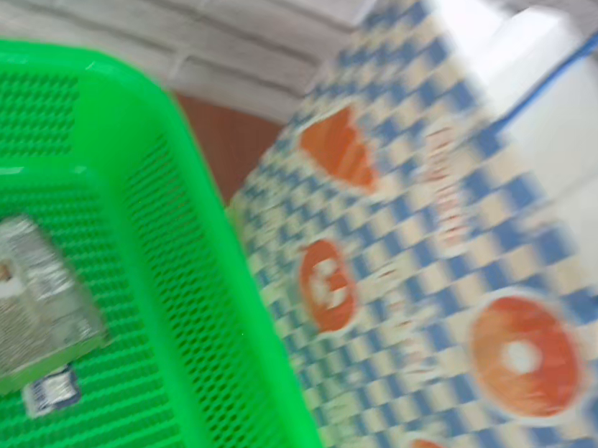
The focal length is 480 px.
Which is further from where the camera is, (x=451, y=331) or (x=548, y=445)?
(x=451, y=331)

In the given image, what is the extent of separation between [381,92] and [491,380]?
14.6 cm

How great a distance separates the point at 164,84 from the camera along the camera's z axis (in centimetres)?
57.3

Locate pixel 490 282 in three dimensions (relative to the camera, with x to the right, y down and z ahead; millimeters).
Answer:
(83, 26, 230)

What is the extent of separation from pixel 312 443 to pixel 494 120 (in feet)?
0.639

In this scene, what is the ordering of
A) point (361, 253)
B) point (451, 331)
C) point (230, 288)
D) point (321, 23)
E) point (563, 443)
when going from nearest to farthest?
1. point (563, 443)
2. point (451, 331)
3. point (361, 253)
4. point (230, 288)
5. point (321, 23)

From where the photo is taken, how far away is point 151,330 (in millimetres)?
377

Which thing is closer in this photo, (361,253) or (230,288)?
(361,253)

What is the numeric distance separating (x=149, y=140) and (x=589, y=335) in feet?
1.008

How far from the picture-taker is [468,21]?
301mm

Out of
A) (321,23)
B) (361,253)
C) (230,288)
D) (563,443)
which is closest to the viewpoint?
(563,443)

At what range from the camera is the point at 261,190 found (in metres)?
0.373

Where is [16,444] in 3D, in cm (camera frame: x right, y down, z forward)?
(-18.7, 13.6, 28.3)

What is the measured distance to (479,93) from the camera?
0.232 metres

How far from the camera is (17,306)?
307mm

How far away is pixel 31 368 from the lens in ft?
0.979

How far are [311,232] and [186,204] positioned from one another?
98 mm

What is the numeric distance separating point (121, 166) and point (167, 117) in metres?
0.069

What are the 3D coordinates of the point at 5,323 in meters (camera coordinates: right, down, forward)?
(-0.200, 0.063, 0.297)

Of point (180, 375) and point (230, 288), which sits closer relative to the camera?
point (230, 288)

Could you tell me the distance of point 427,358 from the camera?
10.21 inches

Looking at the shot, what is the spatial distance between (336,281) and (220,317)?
8.9 cm

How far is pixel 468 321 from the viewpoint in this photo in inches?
9.44
